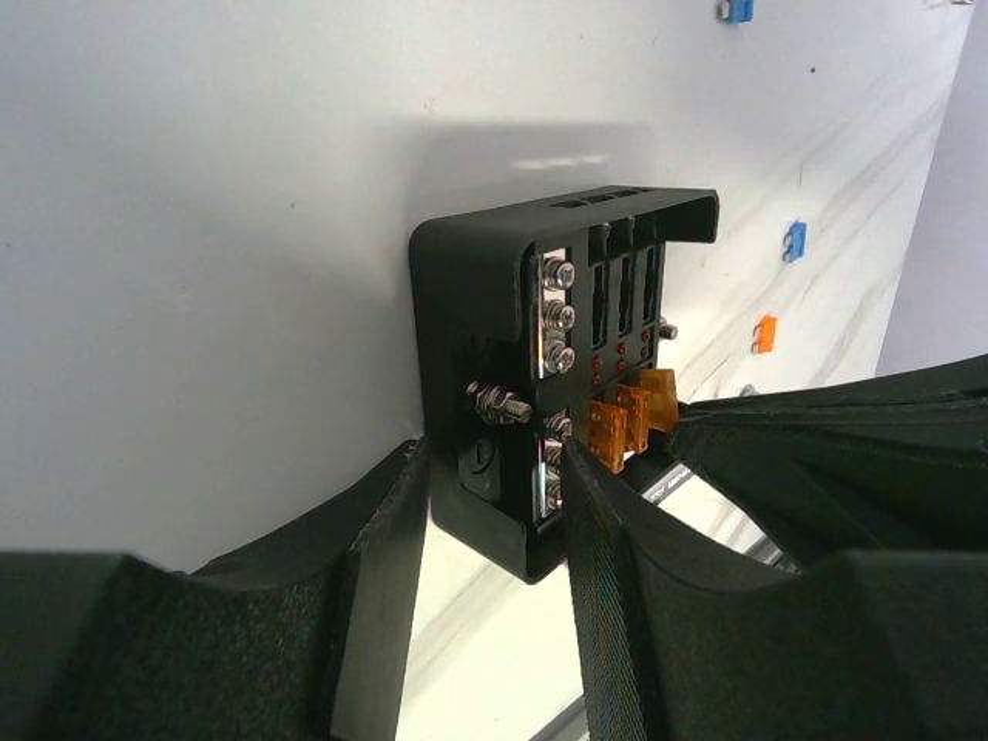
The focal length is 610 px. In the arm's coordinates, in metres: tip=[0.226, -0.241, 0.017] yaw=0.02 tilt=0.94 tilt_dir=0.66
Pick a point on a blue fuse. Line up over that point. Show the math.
Blue fuse: at (794, 243)
Going straight down, the gripper lands at: (468, 445)
Error right in the picture ≈ 0.249 m
Error up in the picture ≈ 0.019 m
Picture right, in the arm's axes = (cos(yaw), sin(yaw)) = (cos(0.02), sin(0.02)) = (1.000, 0.020)
Picture up, in the arm's axes = (-sin(yaw), cos(yaw)) = (-0.020, 1.000)
Move = error right × picture right + error up × picture up = 0.249 × (1.000, 0.020) + 0.019 × (-0.020, 1.000) = (0.249, 0.024) m
Goal = tip + move = (0.226, -0.241) + (0.249, 0.024) = (0.475, -0.217) m
Distance to move = √(0.249² + 0.024²) = 0.250 m
Lined up already (within 0.02 m)? 0.250 ≥ 0.02, so no
